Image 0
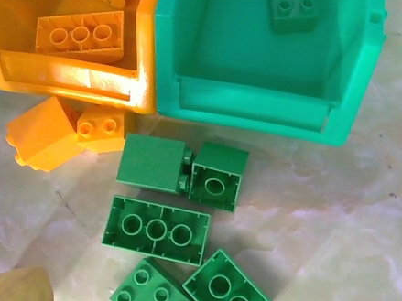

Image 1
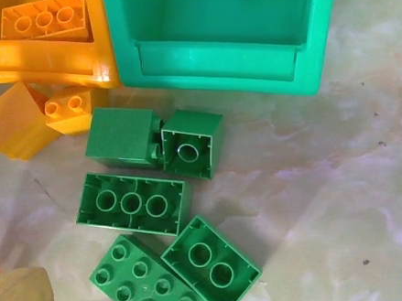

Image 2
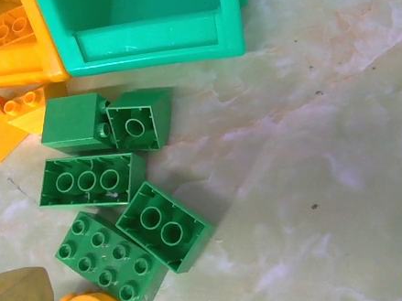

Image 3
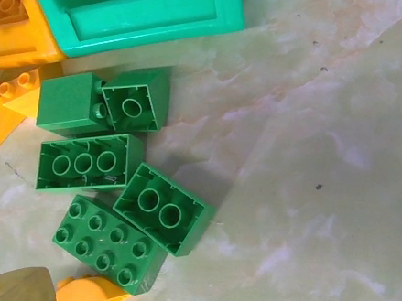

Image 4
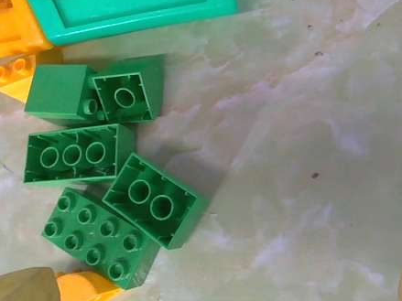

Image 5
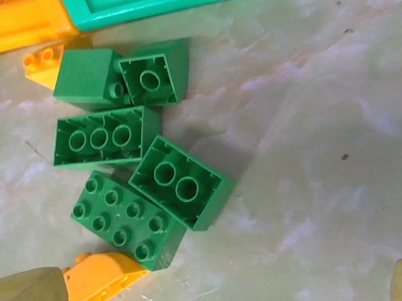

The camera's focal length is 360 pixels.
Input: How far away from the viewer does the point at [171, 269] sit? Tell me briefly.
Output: That's 0.206 m.
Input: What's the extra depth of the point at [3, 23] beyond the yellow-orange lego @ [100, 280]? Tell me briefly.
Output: Just about 0.058 m.
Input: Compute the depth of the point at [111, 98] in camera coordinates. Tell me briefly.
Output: 0.219 m from the camera.
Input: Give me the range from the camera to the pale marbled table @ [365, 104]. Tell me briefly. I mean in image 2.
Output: About 0.212 m from the camera.
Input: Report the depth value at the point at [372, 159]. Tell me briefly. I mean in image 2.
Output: Looks like 0.203 m.
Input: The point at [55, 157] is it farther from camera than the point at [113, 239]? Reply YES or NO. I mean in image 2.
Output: YES
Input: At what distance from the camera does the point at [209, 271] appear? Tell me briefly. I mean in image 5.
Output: 0.197 m or so.
